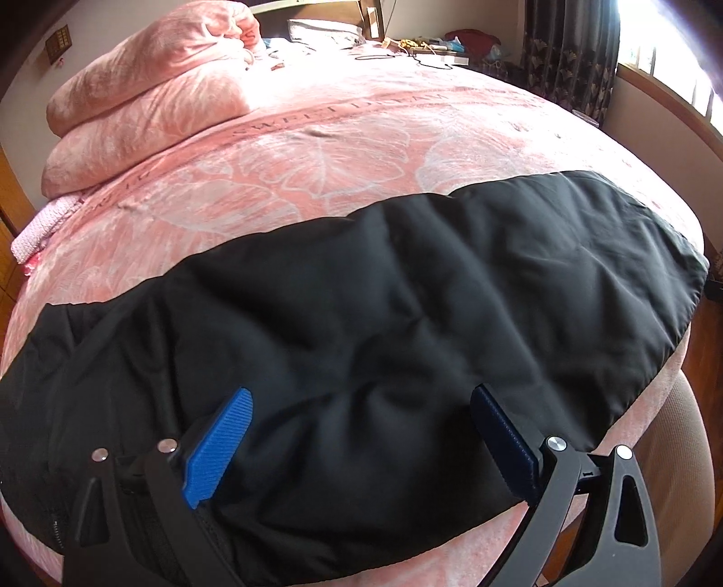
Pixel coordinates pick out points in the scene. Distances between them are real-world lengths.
**Question:** What's the as-the-crow-flies distance from pixel (x=392, y=379) to pixel (x=413, y=438)?
**Answer:** 0.028 m

**Question:** What distance is pixel (x=392, y=379) from the camera at?
**Answer:** 0.120 m

**Question:** Give me the range from the camera to pixel (x=413, y=438).
**Answer:** 0.103 m

